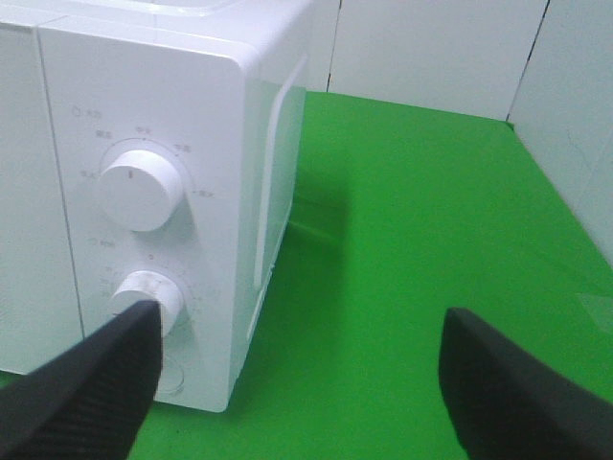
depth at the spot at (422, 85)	88.5 cm.
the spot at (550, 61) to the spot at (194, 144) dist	71.6 cm.
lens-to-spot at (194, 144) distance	22.8 cm.
